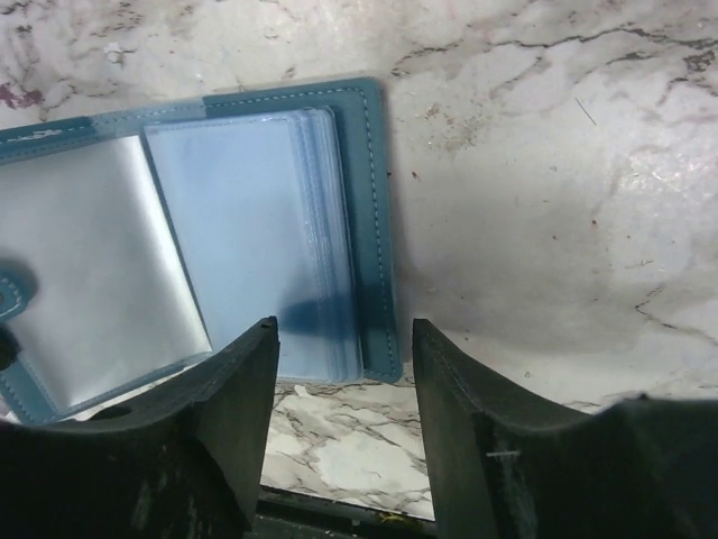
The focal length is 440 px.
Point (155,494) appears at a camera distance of 2.5 inches.
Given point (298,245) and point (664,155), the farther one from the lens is point (298,245).
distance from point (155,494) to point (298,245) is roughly 3.5 inches
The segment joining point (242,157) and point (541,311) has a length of 4.1 inches.
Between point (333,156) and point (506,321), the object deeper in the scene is point (506,321).
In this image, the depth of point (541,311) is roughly 5.6 inches.
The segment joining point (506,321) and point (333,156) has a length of 3.1 inches.
